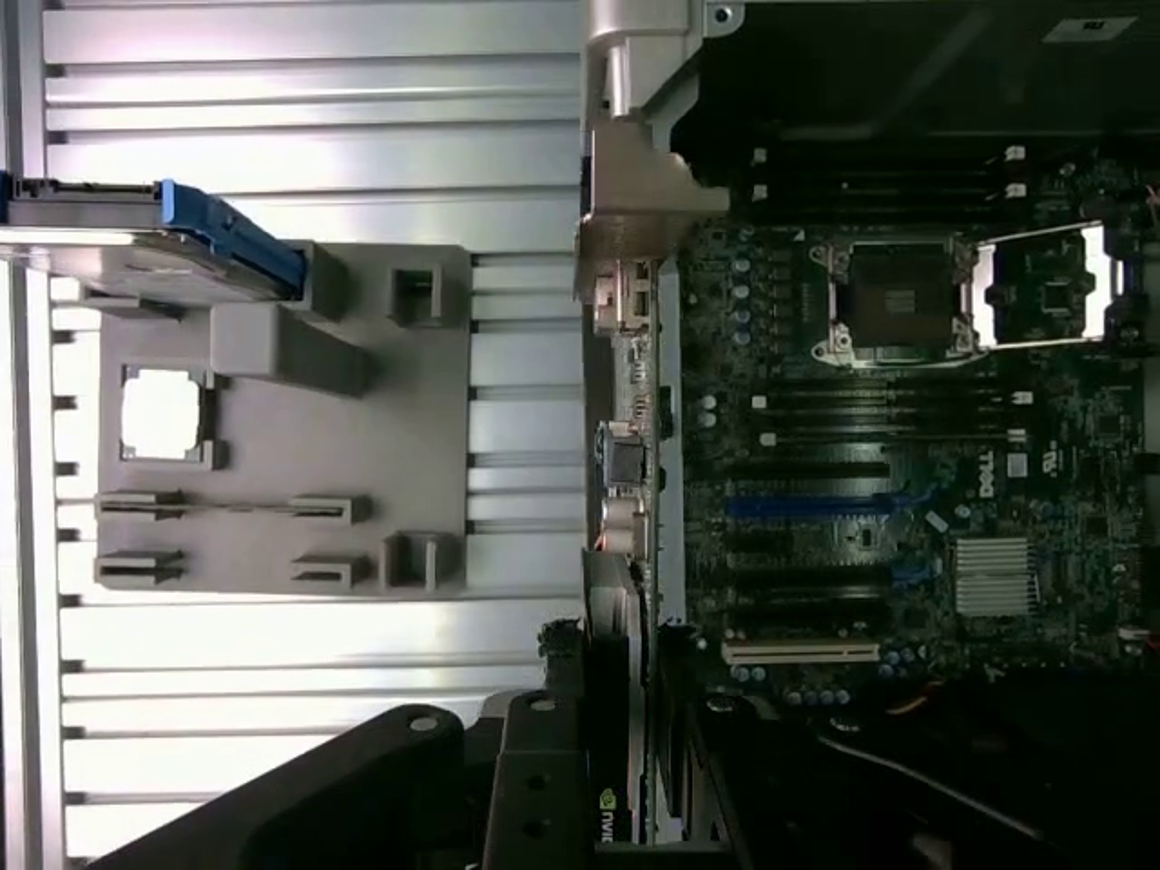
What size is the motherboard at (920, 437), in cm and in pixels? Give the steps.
Actual size ≈ 26.5 cm
Edges: (914, 220), (927, 681)
Size in pixels = sqrt((927 - 914)^2 + (681 - 220)^2) = 461 px
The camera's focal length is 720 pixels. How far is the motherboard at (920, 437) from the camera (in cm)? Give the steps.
Distance from the camera = focal length * actual size / size in pixels = 720 * 26.5 / 461 = 41.4 cm
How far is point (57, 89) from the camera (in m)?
0.43
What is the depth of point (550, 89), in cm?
42.5
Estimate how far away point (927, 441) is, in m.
0.41
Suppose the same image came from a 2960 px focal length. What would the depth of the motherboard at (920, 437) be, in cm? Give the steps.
Distance from the camera = focal length * actual size / size in pixels = 2960 * 26.5 / 461 = 170.2 cm
